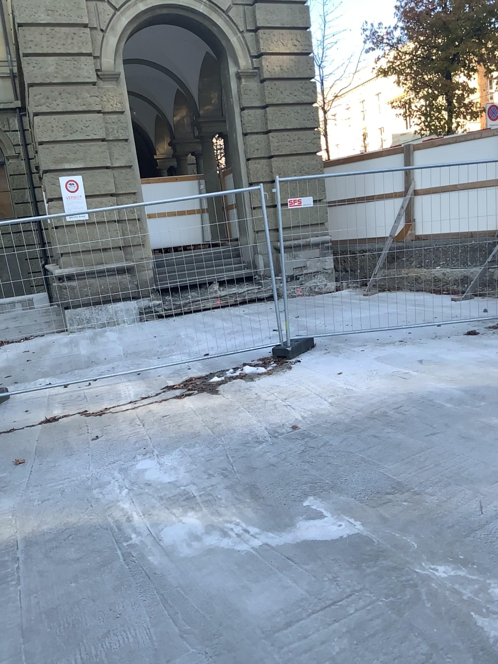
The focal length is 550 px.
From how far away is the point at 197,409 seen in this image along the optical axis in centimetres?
493

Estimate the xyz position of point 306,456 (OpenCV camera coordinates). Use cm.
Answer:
(38, 87, 363)

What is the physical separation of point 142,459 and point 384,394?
2.00 m

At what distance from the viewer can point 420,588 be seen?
7.29 feet

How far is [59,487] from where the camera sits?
368cm

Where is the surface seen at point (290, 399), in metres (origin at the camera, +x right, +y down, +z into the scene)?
(0.37, 0.65, 4.77)

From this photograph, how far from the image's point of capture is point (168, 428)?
4.55 meters

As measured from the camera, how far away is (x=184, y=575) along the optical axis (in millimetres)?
2533

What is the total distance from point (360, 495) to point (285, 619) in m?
1.00

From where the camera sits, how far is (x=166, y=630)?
86.7 inches

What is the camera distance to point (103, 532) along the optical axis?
3023 mm

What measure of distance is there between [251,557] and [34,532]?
136 cm

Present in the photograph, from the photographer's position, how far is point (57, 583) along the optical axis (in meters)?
2.62

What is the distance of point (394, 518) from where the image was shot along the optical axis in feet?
8.99

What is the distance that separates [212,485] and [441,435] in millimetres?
1520

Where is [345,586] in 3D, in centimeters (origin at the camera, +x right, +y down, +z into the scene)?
(41, 109, 231)

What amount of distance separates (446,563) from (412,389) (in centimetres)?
232
